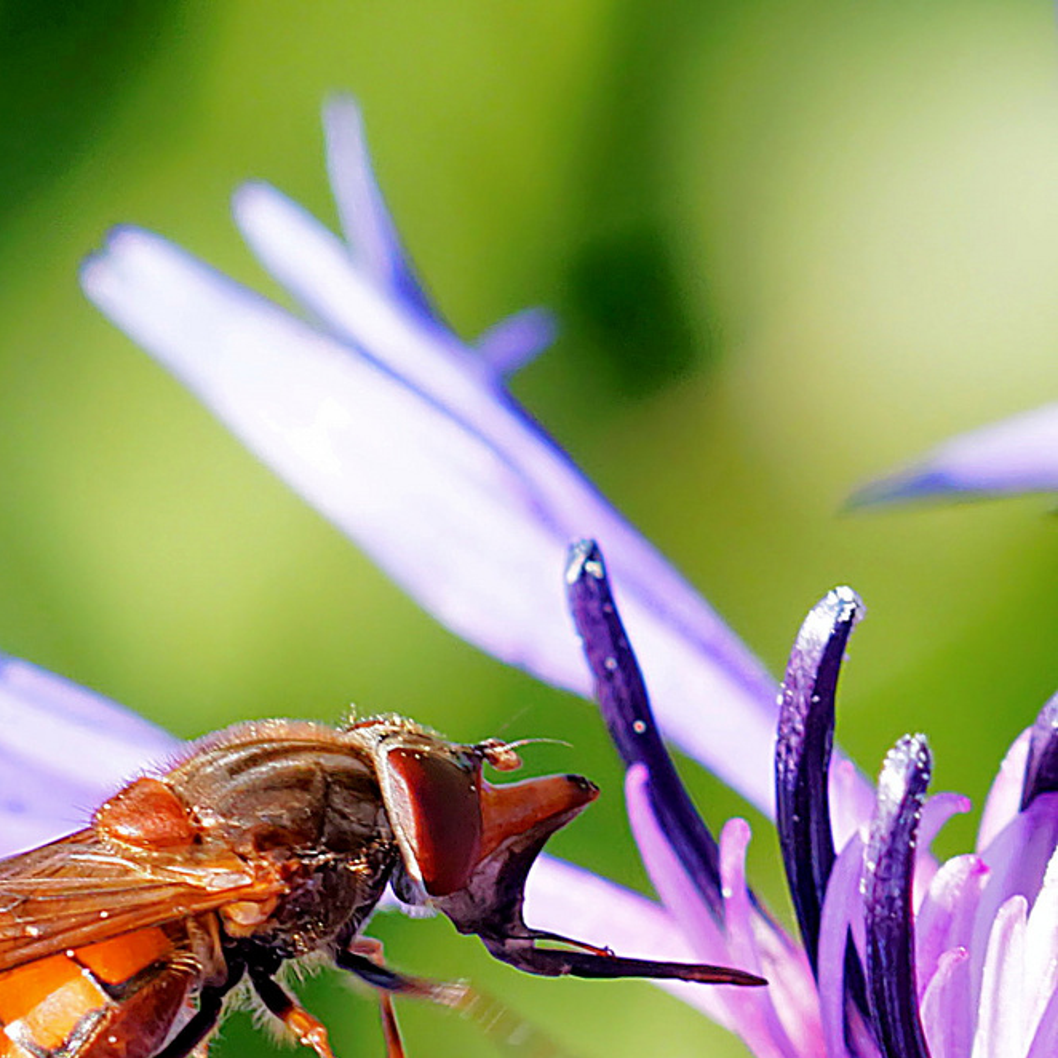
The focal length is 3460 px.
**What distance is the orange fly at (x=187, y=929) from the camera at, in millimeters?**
~44mm

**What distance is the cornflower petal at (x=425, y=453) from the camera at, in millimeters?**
~49mm

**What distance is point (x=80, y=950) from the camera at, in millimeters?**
~43mm

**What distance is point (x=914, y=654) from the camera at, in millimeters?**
~63mm

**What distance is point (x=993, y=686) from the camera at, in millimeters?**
~62mm

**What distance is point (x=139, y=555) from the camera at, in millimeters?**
~65mm

